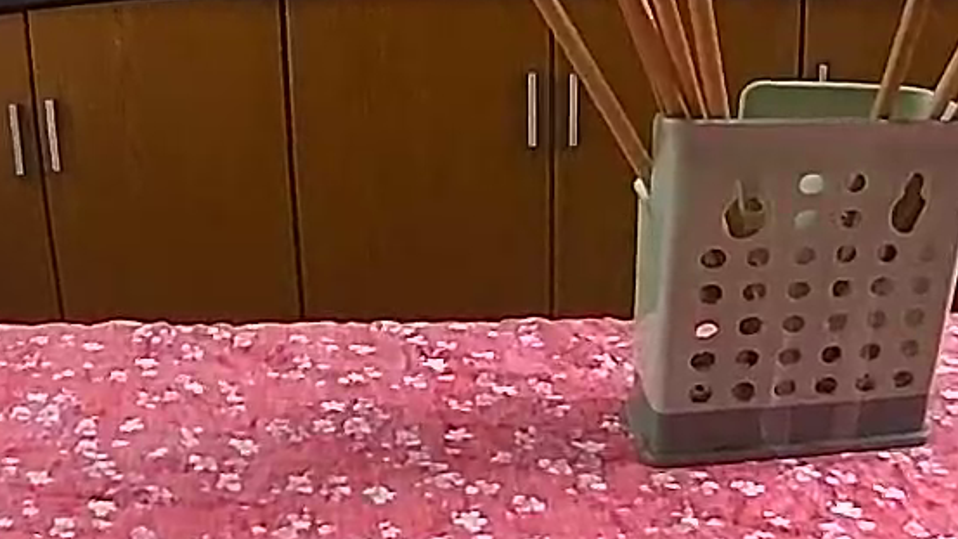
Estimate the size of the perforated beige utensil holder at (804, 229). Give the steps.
True size ≈ 15.0 cm
Opposite edges: (796, 453), (818, 83)
Size in the image = √((818 - 796)² + (453 - 83)²) = 371 px
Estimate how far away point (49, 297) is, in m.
1.495
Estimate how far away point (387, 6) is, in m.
1.403
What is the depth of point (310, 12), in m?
1.397
